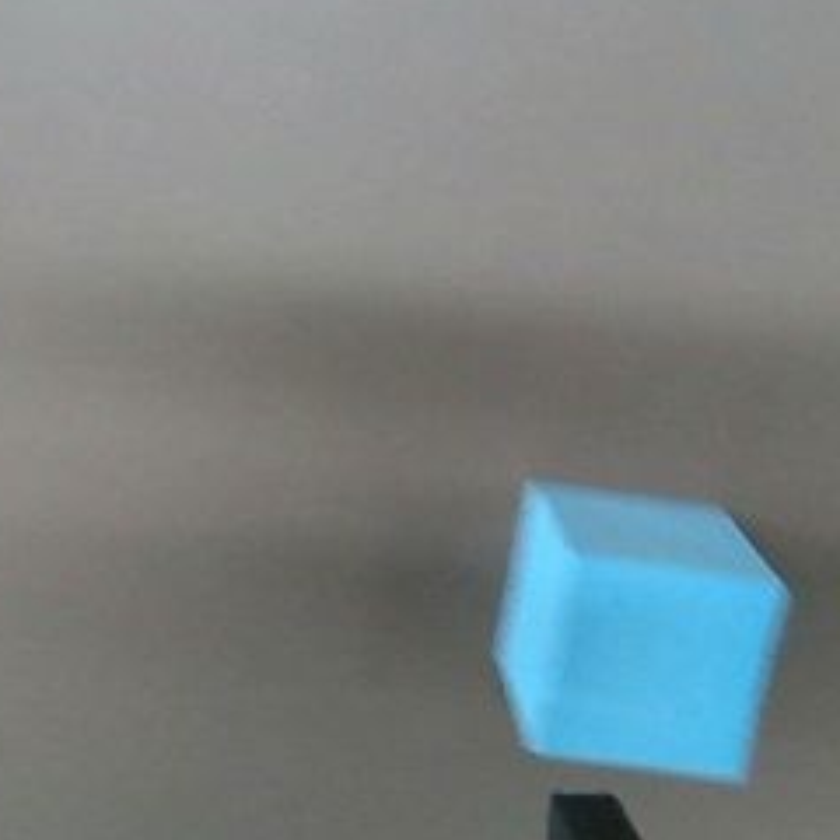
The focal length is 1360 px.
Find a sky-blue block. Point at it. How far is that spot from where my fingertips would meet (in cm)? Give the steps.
Where the fingertips would meet: at (153, 818), depth: about 16.4 cm
Sky-blue block: at (642, 614), depth: about 38.3 cm
Ahead = object depth - fingertip depth = 38.3 - 16.4 = 21.9 cm
Right of the fingertips: about 12.5 cm
Down from the fingertips: about 2.5 cm
Total distance = sqrt(ahead^2 + right^2 + down^2) = sqrt(21.9^2 + 12.5^2 + 2.5^2) = 25.3 cm
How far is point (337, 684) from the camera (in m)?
0.445
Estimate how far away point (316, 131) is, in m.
0.403
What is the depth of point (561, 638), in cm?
38.7
